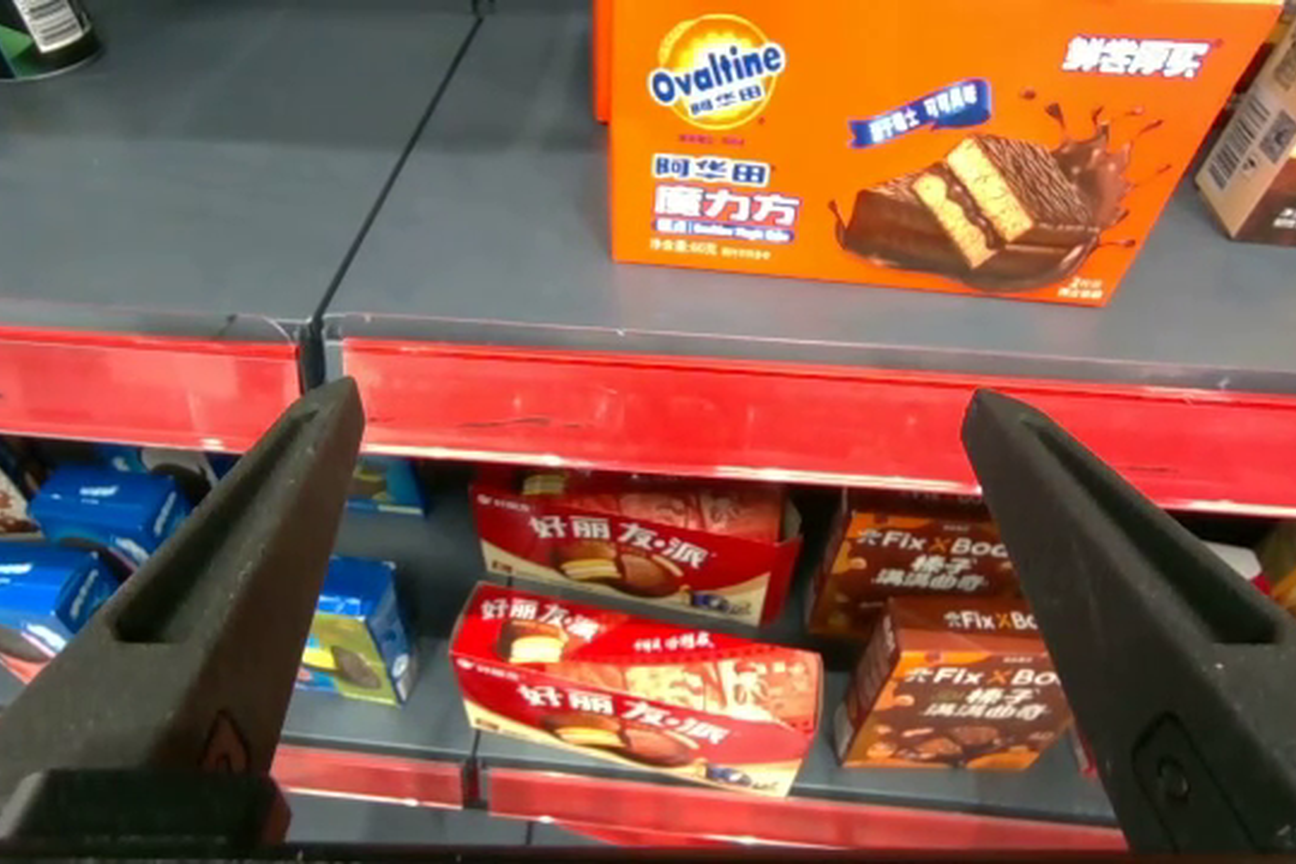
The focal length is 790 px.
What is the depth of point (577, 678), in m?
0.490
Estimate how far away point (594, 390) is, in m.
0.257
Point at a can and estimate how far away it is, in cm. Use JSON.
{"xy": [22, 39], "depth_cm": 38.5}
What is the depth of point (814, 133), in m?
0.235
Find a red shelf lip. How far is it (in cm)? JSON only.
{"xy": [1222, 452], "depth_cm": 24.6}
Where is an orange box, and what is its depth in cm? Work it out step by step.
Pixel: (939, 145)
Edges: (610, 152), (1194, 152)
Apparent size = 1194 - 610 = 584 px
Real size ≈ 16.8 cm
Distance = focal length * real size / apparent size = 790 * 16.8 / 584 = 22.7 cm
